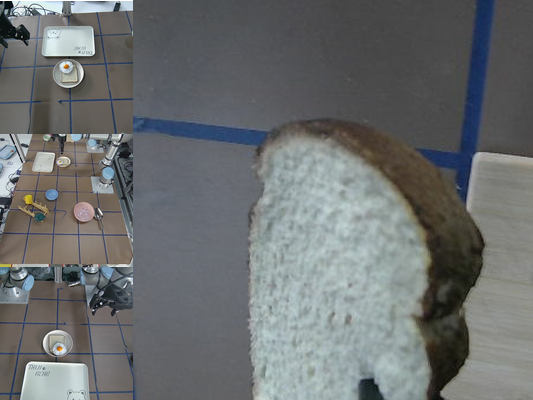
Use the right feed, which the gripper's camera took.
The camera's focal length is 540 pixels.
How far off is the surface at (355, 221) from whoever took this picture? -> around 0.137 meters
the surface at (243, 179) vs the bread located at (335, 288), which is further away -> the surface at (243, 179)
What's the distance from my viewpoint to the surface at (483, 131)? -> around 0.318 meters
